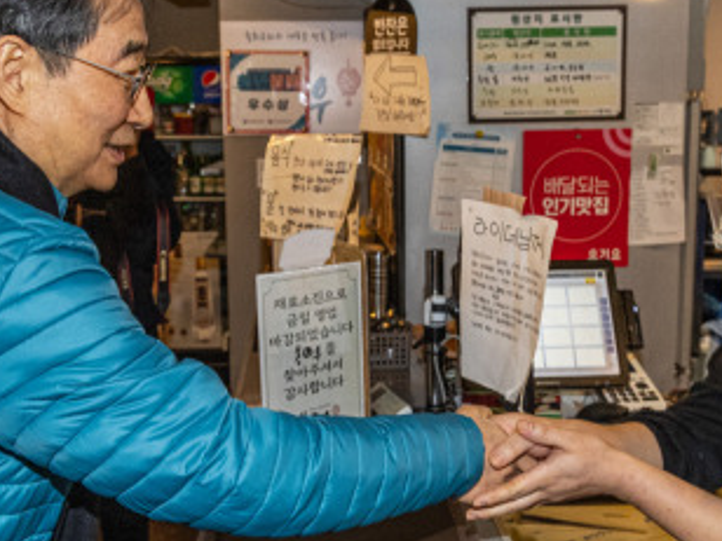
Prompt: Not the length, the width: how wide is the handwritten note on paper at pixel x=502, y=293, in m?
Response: 0.11

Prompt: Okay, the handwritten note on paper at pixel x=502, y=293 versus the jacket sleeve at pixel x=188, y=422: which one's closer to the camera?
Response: jacket sleeve

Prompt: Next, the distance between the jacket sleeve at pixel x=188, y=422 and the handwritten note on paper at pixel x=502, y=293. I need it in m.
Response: 0.60

